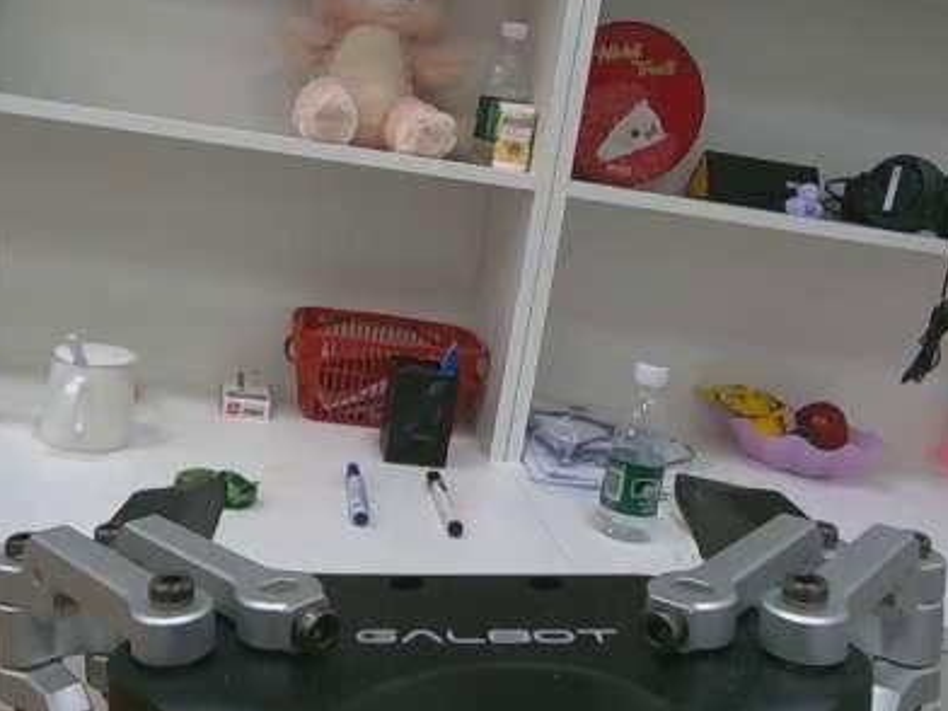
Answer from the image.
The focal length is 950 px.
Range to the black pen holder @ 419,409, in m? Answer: 1.071
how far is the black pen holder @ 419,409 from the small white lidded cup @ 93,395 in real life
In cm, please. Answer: 35.3
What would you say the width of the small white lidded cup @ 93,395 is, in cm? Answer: 8.6
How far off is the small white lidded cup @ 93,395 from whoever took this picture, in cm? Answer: 95.3
